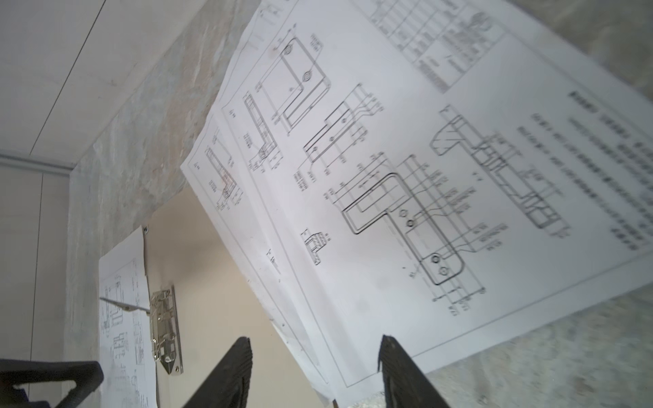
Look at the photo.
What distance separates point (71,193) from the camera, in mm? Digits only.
622
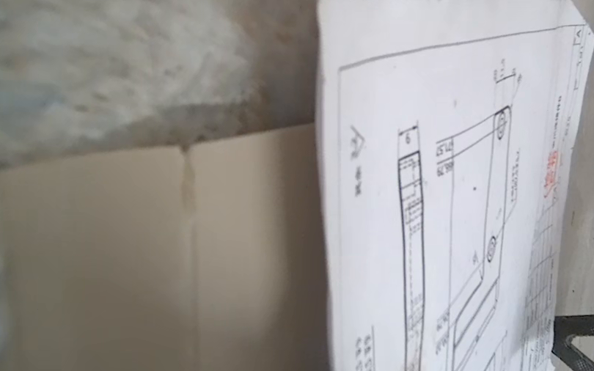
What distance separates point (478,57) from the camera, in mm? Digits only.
128
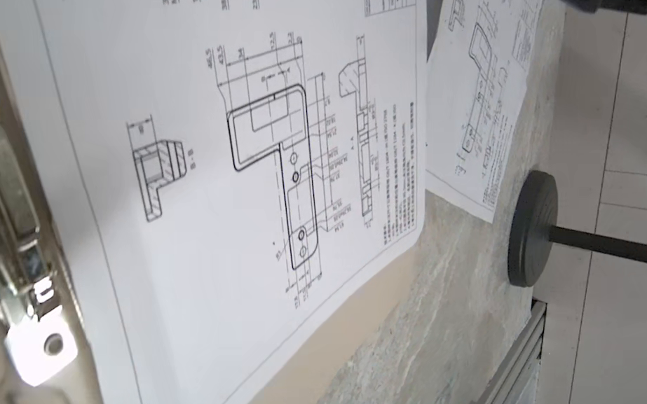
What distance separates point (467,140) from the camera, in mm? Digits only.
349
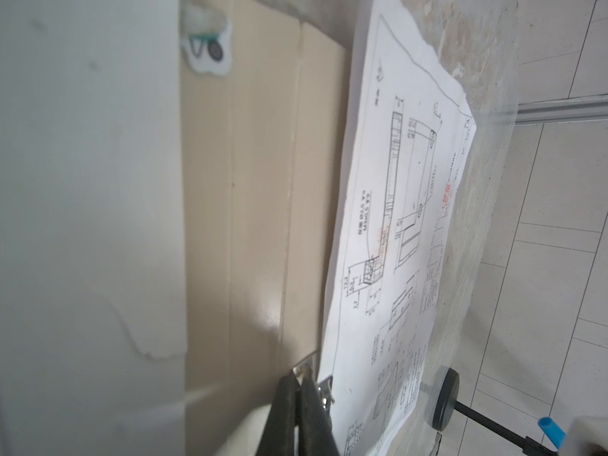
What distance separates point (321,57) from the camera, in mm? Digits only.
79
